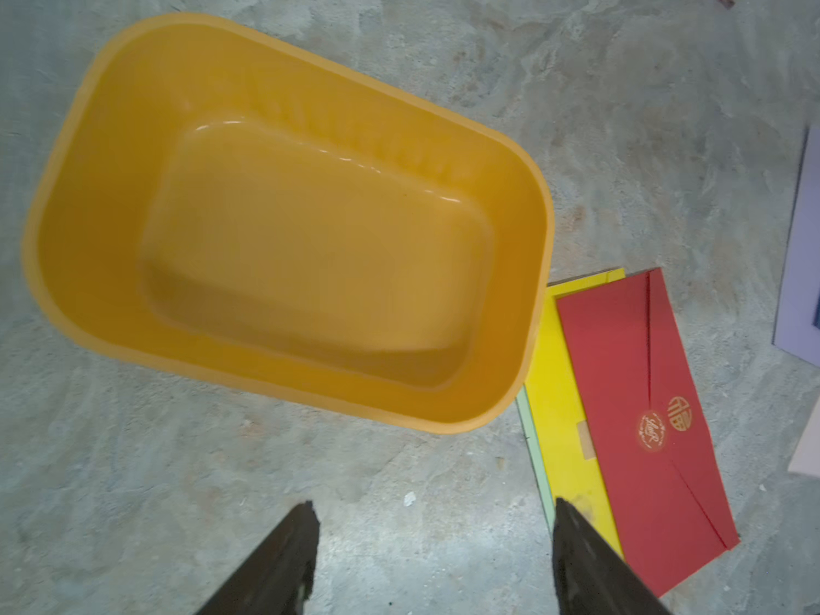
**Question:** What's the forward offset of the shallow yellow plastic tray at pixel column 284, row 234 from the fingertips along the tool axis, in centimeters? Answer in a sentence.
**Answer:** Along the tool axis, the shallow yellow plastic tray at pixel column 284, row 234 sits beyond the tool tip by 16.5 centimeters.

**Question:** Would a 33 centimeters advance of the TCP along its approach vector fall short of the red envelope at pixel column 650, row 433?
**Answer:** nope

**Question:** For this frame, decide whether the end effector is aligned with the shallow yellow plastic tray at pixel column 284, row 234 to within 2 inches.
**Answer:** nope

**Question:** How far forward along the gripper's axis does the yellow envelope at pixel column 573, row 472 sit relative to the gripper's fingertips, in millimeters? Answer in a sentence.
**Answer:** Moving straight along its axis, the tool tip reaches the level of the yellow envelope at pixel column 573, row 472 after 126 millimeters.

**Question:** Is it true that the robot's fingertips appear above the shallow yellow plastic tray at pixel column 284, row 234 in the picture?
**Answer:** Nope.

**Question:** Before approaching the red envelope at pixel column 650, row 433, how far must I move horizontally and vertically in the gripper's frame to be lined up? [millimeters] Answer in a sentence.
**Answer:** In the gripper's own frame, pointing the fingers straight at the red envelope at pixel column 650, row 433 calls for a shift of 167 millimeters to the right and 127 millimeters down.

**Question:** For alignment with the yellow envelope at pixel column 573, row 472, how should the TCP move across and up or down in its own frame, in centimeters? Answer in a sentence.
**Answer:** To center the yellow envelope at pixel column 573, row 472 on the tool axis, the gripper moves 10.0 centimeters to the right and 13.7 centimeters down.

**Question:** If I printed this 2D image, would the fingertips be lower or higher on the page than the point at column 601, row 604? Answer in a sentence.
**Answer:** In the 2D image, the fingertips appear higher than the point at column 601, row 604.

